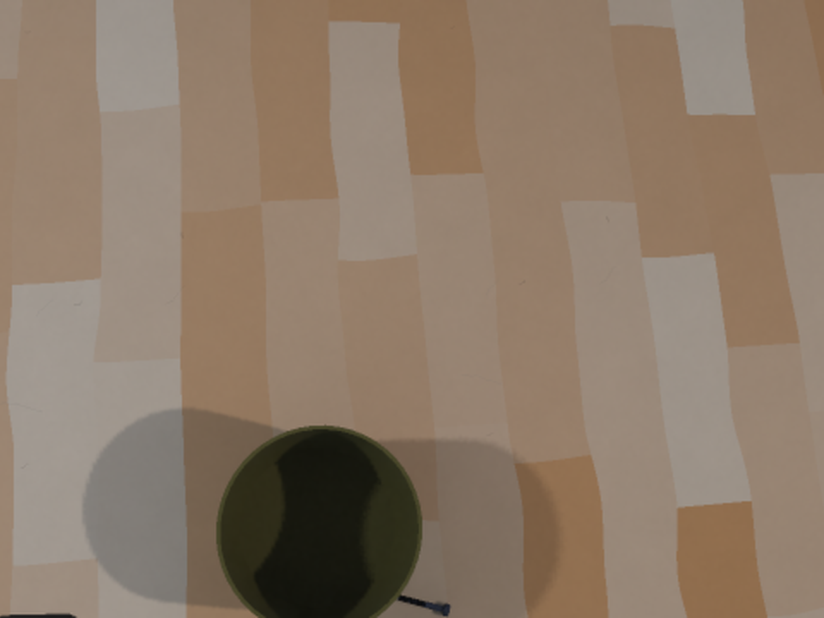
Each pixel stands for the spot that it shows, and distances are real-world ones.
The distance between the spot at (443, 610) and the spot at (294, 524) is 0.080 meters.
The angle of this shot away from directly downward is 14°.
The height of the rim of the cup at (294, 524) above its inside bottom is 0.058 meters.
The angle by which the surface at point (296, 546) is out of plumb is 90°.
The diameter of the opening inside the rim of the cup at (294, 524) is 0.080 meters.
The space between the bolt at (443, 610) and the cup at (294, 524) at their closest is 0.012 meters.
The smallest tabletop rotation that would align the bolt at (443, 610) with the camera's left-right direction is 15°.
